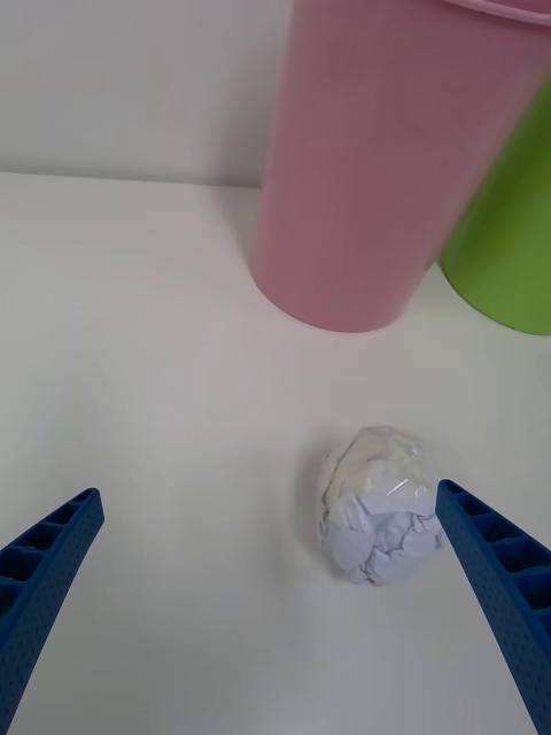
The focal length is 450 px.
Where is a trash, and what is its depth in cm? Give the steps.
Pixel: (378, 507)
Edge pixels: (372, 428), (383, 583)
Size in pixels = sqrt((383 - 372)^2 + (583 - 428)^2) = 155 px
Physical size ≈ 7.8 cm
Distance = focal length * physical size / size in pixels = 450 * 7.8 / 155 = 22.6 cm
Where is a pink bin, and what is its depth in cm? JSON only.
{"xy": [389, 161], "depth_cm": 25.8}
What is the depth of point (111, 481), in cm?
26.1
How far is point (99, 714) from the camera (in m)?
0.196
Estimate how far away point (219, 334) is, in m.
0.349
